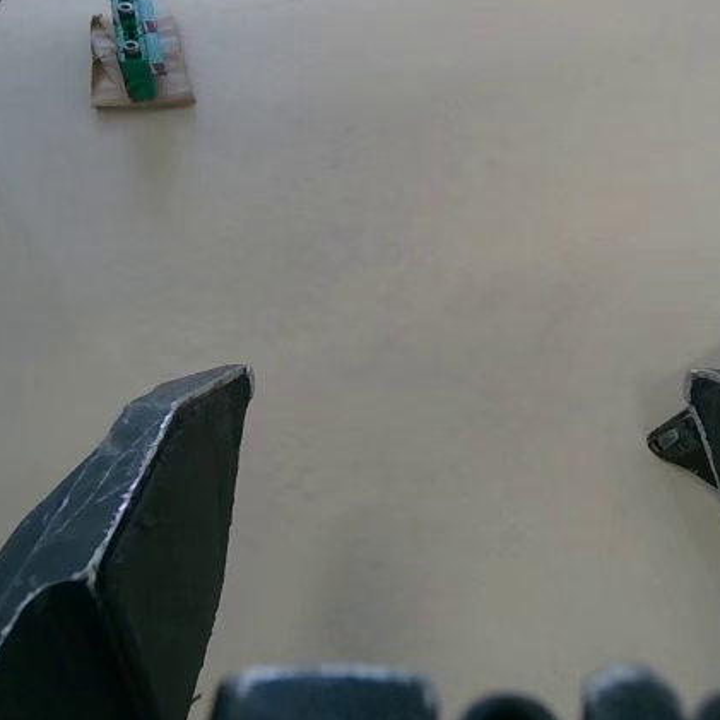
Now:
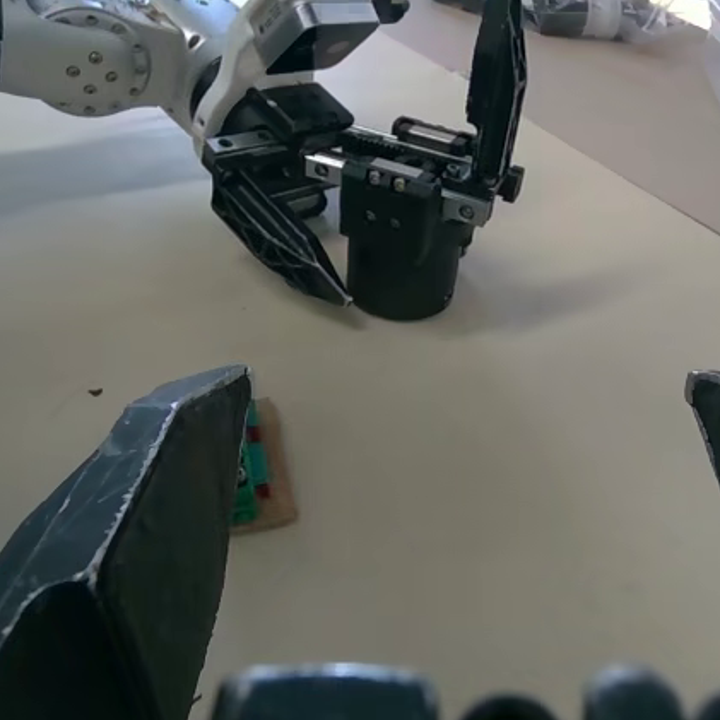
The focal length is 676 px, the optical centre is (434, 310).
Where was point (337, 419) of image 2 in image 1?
[236, 34]
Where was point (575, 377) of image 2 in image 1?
[471, 15]
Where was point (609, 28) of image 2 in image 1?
out of view
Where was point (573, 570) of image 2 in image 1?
[442, 147]
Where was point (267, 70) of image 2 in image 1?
out of view
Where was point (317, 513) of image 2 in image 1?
[213, 99]
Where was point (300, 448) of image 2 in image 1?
[199, 54]
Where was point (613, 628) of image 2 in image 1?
[469, 185]
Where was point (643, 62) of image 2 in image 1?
out of view
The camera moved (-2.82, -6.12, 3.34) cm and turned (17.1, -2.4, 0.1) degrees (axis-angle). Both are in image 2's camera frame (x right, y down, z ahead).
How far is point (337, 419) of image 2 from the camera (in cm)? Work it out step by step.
Match in image 1: (236, 34)
Lens distortion: small
Corrected for the turn = (236, 34) rotated by (-17.1, 2.4, -0.1) degrees = (279, 252)
Disparity in y = 252 - 419 = -167 px
Pixels from centre = 252 - 310 = -58 px
Depth = (focal length · move down - pixels from centre · move ahead) / disparity = (676 · (-6.12) - (-58) · 3.34) / (-167) = (-4137.12 - (-193.72)) / (-167) = -3943.4 / (-167) = 23.6 cm
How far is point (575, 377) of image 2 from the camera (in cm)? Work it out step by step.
Match in image 1: (471, 15)
Lens distortion: small
Corrected for the turn = (471, 15) rotated by (-17.1, 2.4, -0.1) degrees = (495, 233)
Disparity in y = 233 - 377 = -144 px
Pixels from centre = 233 - 310 = -77 px
Depth = (focal length · move down - pixels from centre · move ahead) / disparity = (676 · (-6.12) - (-77) · 3.34) / (-144) = (-4137.12 - (-257.18)) / (-144) = -3879.94 / (-144) = 26.9 cm
